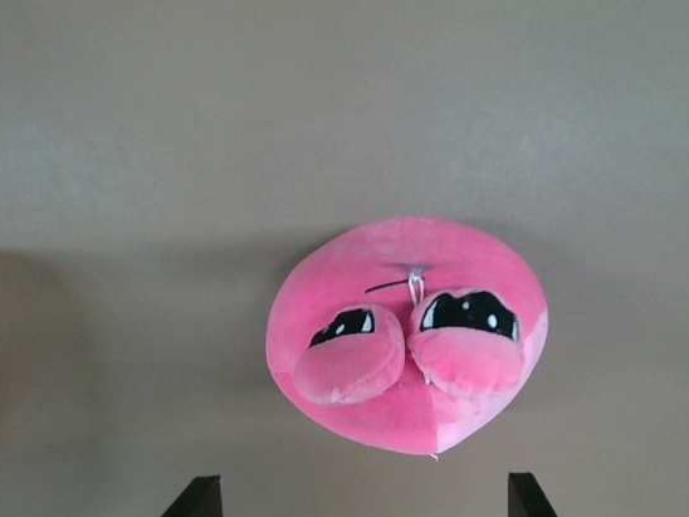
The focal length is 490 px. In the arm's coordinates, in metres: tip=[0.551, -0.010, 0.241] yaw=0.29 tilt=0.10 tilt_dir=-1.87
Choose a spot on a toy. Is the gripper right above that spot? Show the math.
Toy: pixel (407, 330)
Spot straight below the gripper: (384, 387)
Error right in the image ~ 0.012 m
Error up in the image ~ 0.031 m
Image right, in the arm's axes = (cos(yaw), sin(yaw)) = (cos(0.29), sin(0.29)) = (0.958, 0.286)
Image up, in the arm's axes = (-sin(yaw), cos(yaw)) = (-0.286, 0.958)
Move = error right * image right + error up * image up = 0.012 * (0.958, 0.286) + 0.031 * (-0.286, 0.958) = (0.003, 0.033) m
New position = tip + move = (0.551, -0.010) + (0.003, 0.033) = (0.554, 0.023) m
Distance to move = sqrt(0.003**2 + 0.033**2) = 0.033 m
Lined up (within 0.02 m)? 0.033 >= 0.02, so no
